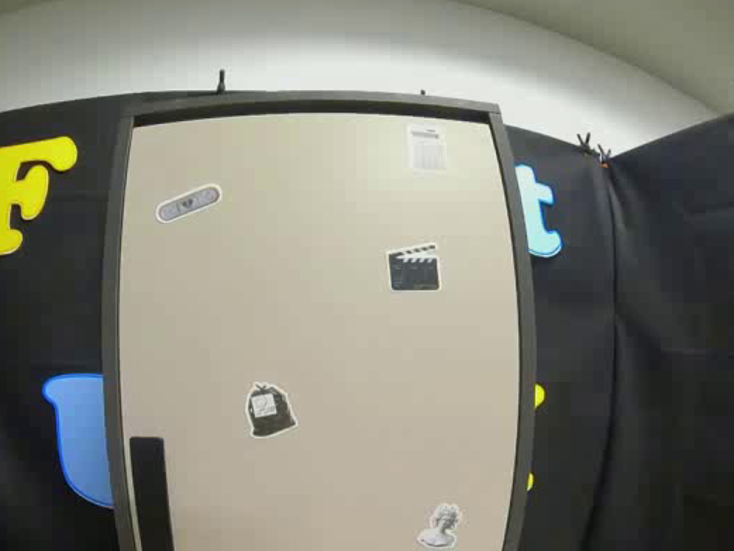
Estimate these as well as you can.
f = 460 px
**Question:** Give the depth of the shoe cabinet door at column 317, row 416 relative to the camera.
[A] 140.3 cm
[B] 89.1 cm
[C] 36.0 cm
[D] 56.6 cm
**Answer:** C

**Question:** What depth would a depth sensor at the camera report for the spot at column 226, row 128?
[A] 84.3 cm
[B] 42.3 cm
[C] 21.2 cm
**Answer:** B

**Question:** Give me the range from the camera to the spot at column 230, row 527.
[A] 32.3 cm
[B] 55.9 cm
**Answer:** A

**Question:** Need depth of the spot at column 103, row 73 from the camera.
[A] 173.5 cm
[B] 95.9 cm
[C] 53.0 cm
**Answer:** B

**Question:** Say whether the spot at column 533, row 505 is located less than 70 cm from the camera that shot this.
[A] Yes
[B] No
**Answer:** B

**Question:** Where along the depth axis is the spot at column 586, row 261, counting from the camera?
[A] 195.4 cm
[B] 117.8 cm
**Answer:** B

**Question:** Guess how far the spot at column 50, row 214 is from the lens.
[A] 162.4 cm
[B] 78.5 cm
[C] 335.9 cm
[D] 38.0 cm
**Answer:** B

